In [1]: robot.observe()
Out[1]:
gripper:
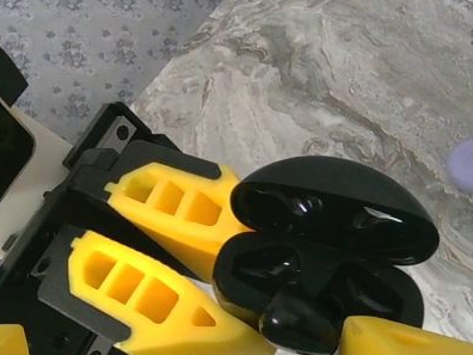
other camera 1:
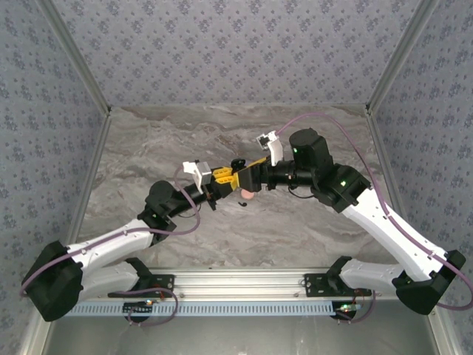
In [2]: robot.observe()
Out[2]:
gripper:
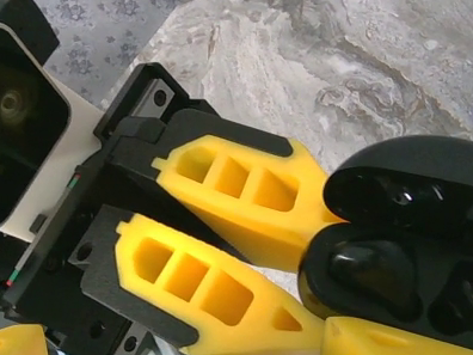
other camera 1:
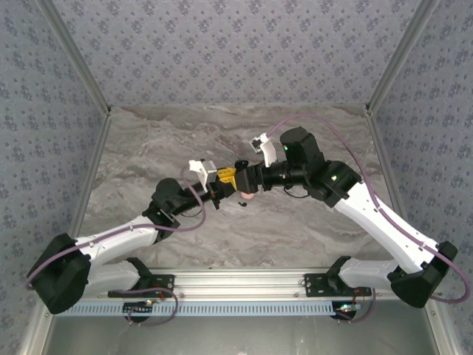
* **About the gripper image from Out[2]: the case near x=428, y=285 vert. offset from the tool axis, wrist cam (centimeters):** up by 1
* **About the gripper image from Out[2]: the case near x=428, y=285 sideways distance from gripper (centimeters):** right by 5
